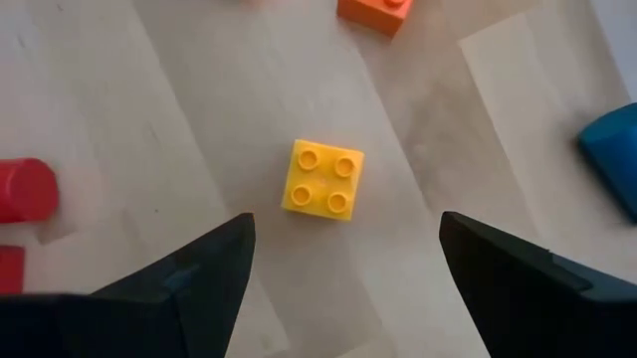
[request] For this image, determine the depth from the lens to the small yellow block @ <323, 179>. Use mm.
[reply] 144 millimetres
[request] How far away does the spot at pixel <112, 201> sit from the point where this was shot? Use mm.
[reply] 162 millimetres
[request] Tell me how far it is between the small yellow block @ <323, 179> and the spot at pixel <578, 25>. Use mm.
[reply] 153 millimetres
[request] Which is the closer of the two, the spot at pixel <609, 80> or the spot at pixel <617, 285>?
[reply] The spot at pixel <617, 285>
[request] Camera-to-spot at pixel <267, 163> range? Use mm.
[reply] 163 millimetres
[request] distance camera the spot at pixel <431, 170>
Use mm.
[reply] 165 millimetres
